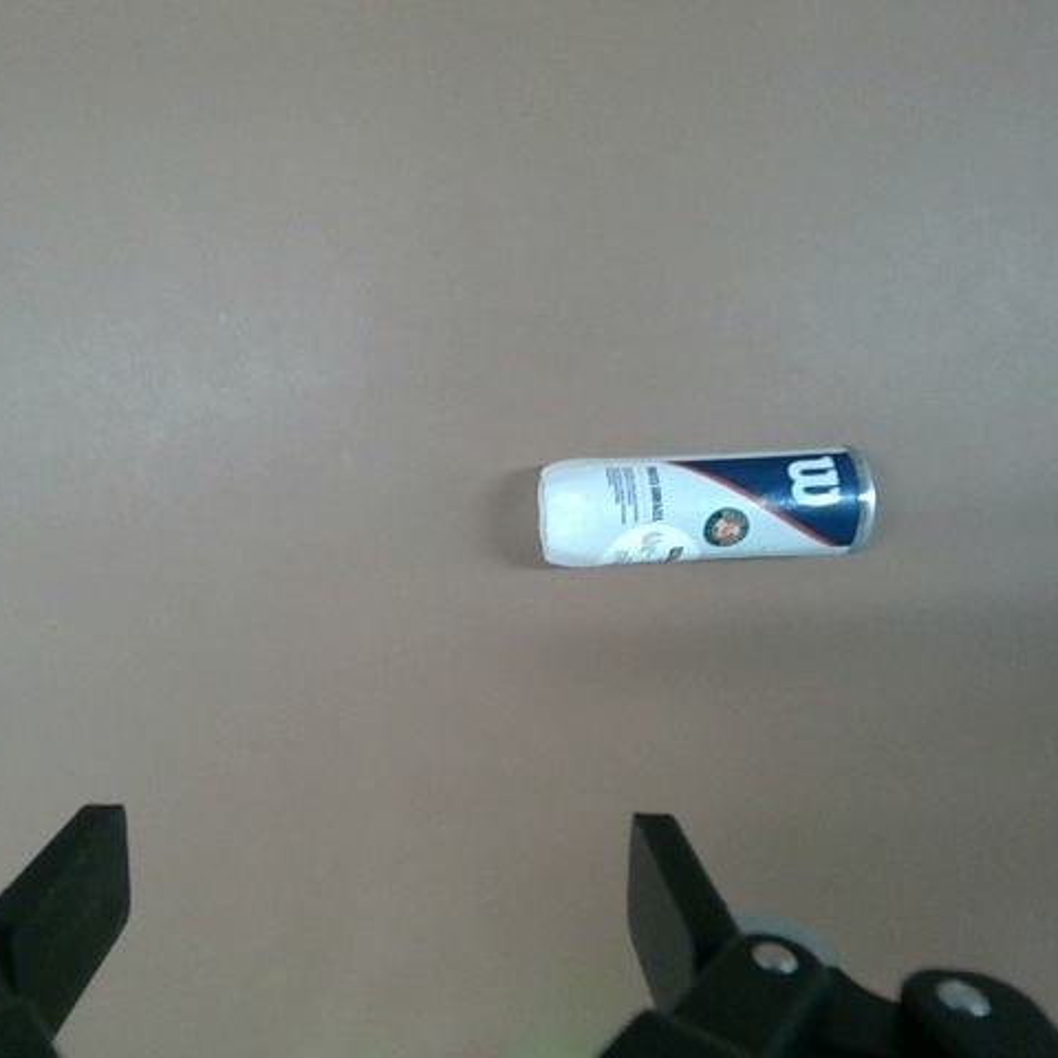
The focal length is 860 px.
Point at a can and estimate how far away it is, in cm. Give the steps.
Pixel: (752, 505)
Endpoints: (541, 514), (876, 500)
Span in the image = √((876 − 541)² + (514 − 500)²) = 335 px
Real span ≈ 22.0 cm
Distance from the camera = focal length × real span / span in the image = 860 × 22.0 / 335 = 56.5 cm
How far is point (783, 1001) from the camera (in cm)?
9.6
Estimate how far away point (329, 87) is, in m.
0.61
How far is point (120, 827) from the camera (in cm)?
15.1
